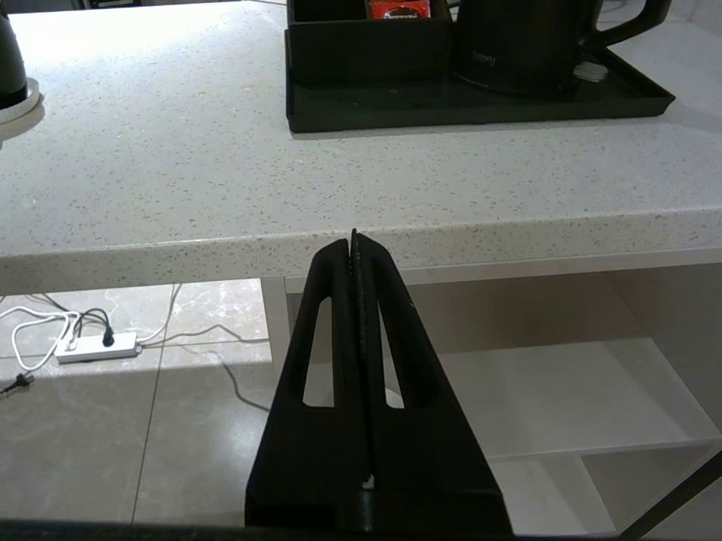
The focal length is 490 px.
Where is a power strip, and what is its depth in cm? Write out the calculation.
Pixel: (83, 350)
Edges: (54, 352), (137, 343)
Size in pixels = √((137 − 54)² + (352 − 343)²) = 83 px
Real size ≈ 22.3 cm
Distance = focal length × real size / size in pixels = 490 × 22.3 / 83 = 131.7 cm
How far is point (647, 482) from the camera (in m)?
0.78
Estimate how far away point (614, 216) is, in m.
0.33
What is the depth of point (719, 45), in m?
0.50
